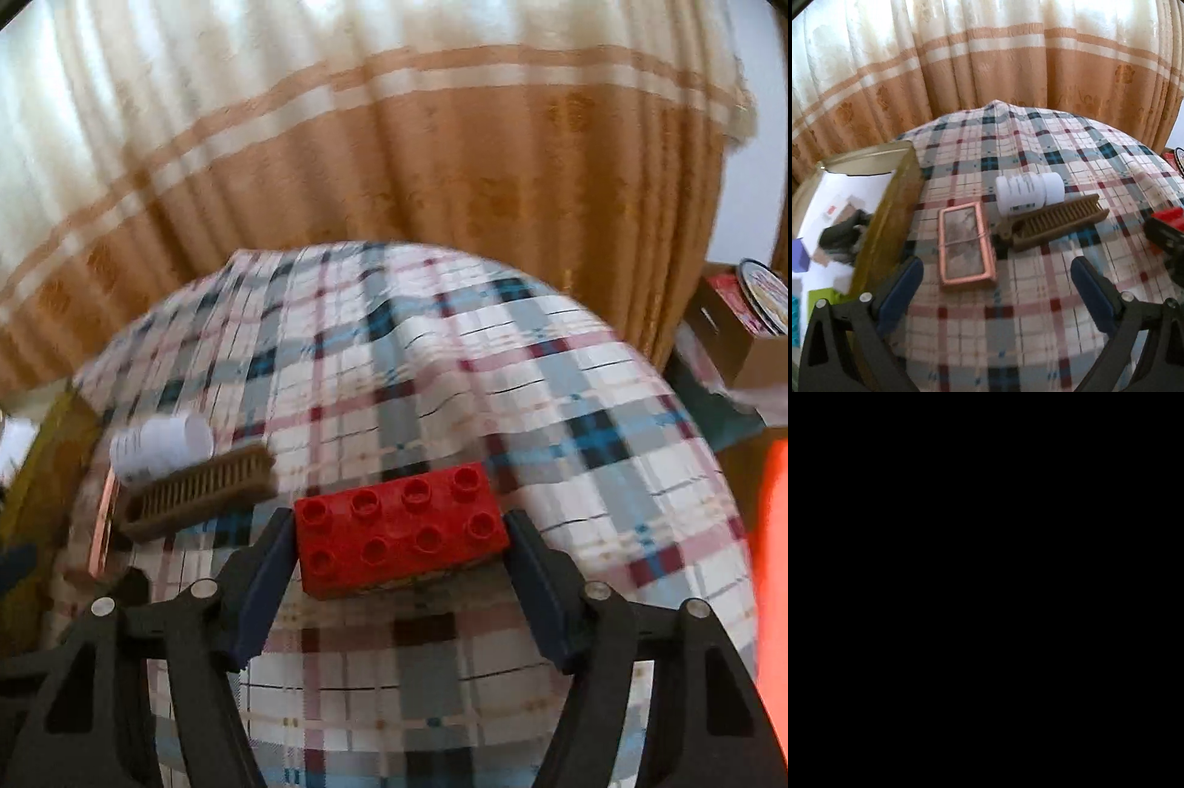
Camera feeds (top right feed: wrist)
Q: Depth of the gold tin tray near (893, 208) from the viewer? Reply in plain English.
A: It's 13.6 cm away.
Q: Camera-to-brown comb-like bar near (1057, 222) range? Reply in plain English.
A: Around 14.1 cm.
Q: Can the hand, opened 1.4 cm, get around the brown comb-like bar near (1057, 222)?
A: No.
